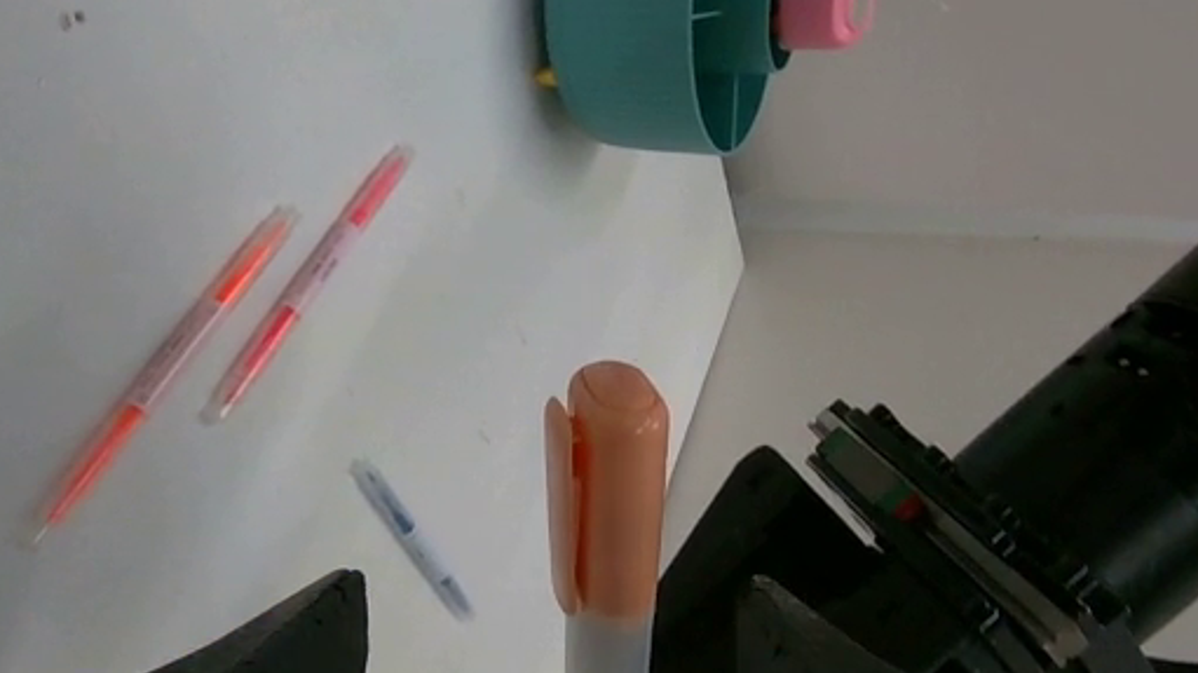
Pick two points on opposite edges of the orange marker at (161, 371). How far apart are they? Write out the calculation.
Physical span ≈ 14.8 cm
Edge pixels: (33, 535), (289, 209)
Span in the image = √((289 - 33)² + (535 - 209)²) = 415 px
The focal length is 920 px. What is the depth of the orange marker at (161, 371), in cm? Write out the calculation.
Distance = focal length × physical span / span in the image = 920 × 14.8 / 415 = 32.8 cm
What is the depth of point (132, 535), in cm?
31.5
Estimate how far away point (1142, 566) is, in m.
0.183
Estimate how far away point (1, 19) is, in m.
0.243
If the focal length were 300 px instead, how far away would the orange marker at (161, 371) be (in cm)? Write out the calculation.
Distance = focal length × physical span / span in the image = 300 × 14.8 / 415 = 10.7 cm
